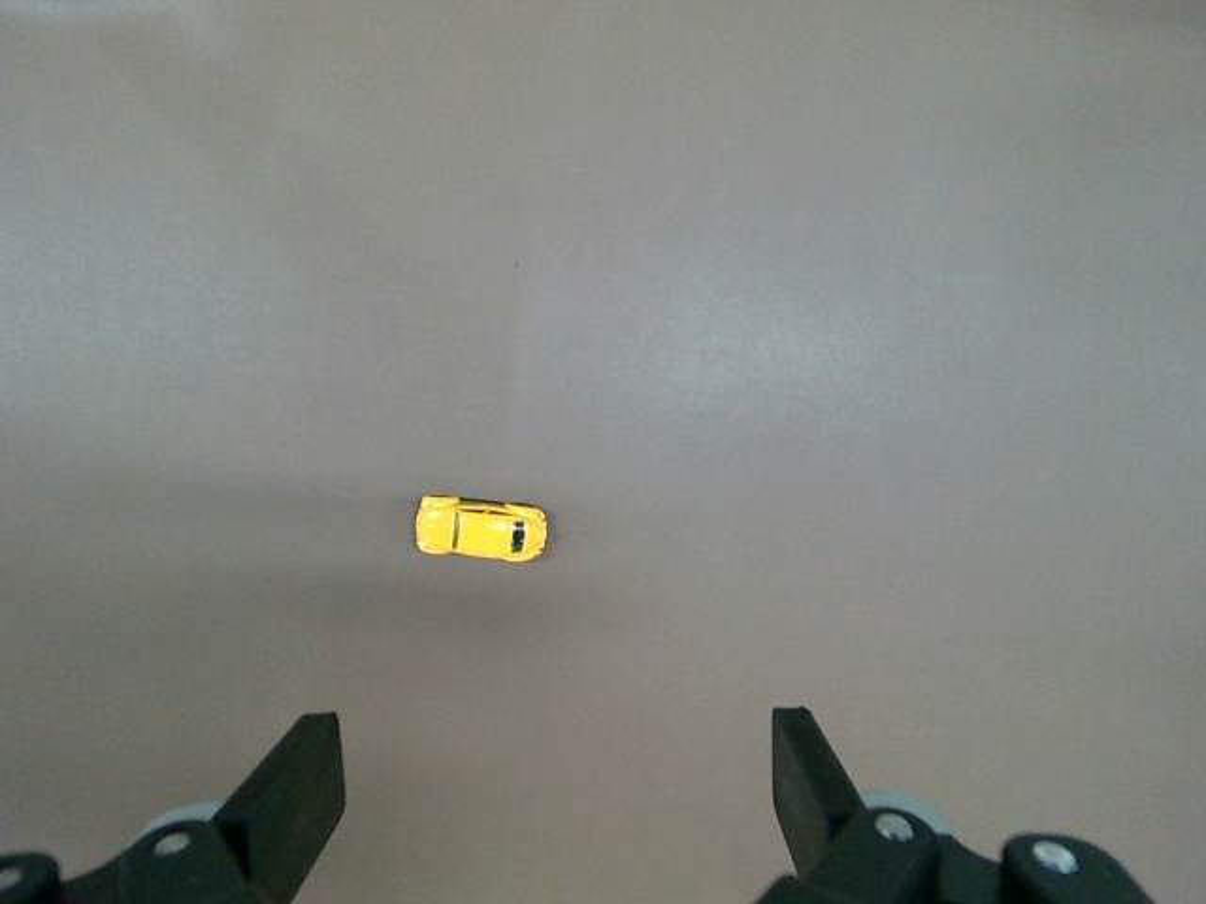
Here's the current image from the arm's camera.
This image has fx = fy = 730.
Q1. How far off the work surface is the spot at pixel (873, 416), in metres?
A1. 0.00m

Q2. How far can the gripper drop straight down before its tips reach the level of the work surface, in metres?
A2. 0.45m

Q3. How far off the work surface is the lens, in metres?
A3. 0.61m

